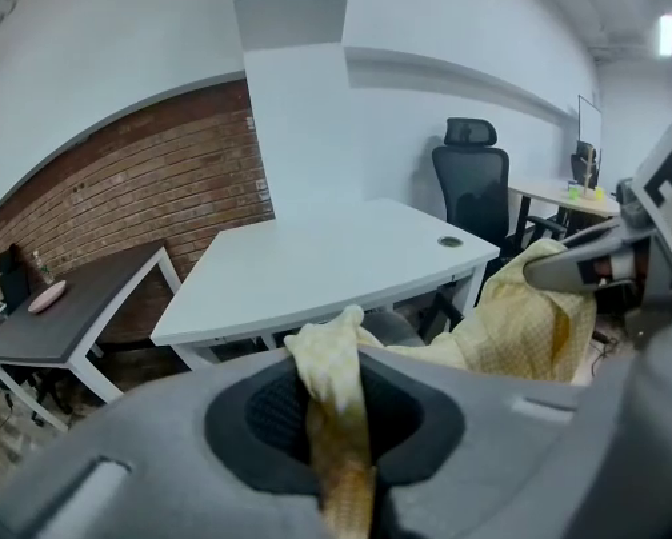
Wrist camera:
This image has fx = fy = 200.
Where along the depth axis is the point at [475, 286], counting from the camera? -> About 0.506 m
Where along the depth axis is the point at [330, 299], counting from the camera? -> About 0.373 m
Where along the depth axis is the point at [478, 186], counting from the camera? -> About 0.981 m
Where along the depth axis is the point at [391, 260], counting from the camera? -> About 0.458 m
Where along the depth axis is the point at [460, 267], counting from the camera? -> About 0.424 m
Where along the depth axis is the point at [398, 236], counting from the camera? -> About 0.558 m
